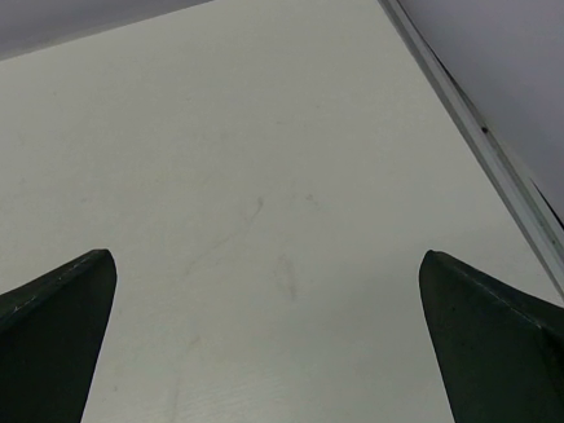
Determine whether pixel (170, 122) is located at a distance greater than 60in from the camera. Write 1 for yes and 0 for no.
0
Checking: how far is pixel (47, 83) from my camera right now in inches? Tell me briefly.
Looks like 26in.
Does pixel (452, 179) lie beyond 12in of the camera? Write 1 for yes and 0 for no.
1
